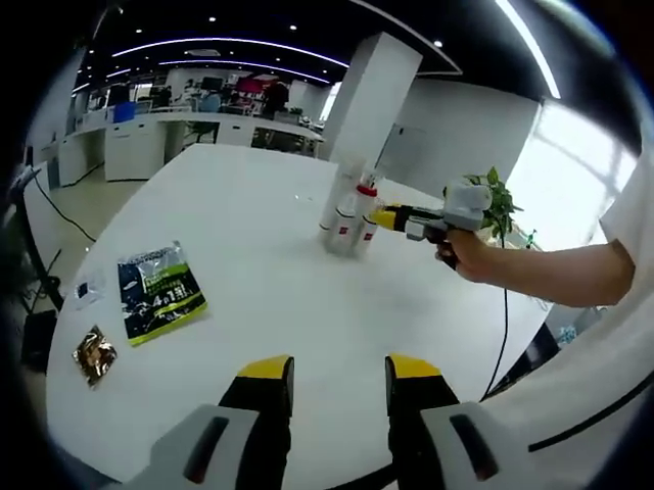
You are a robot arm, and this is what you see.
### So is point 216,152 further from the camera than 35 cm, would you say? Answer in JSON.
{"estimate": true}

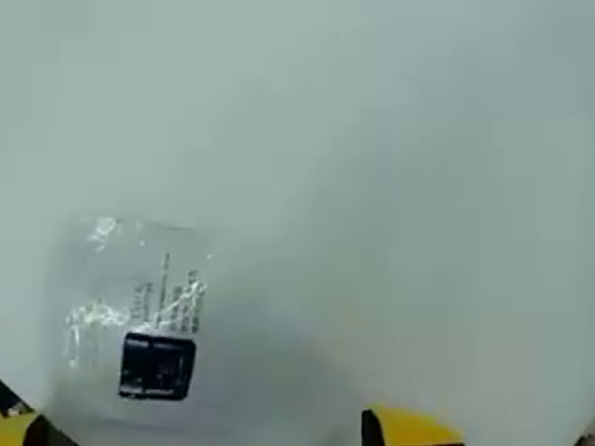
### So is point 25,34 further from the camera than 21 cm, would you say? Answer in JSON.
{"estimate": false}

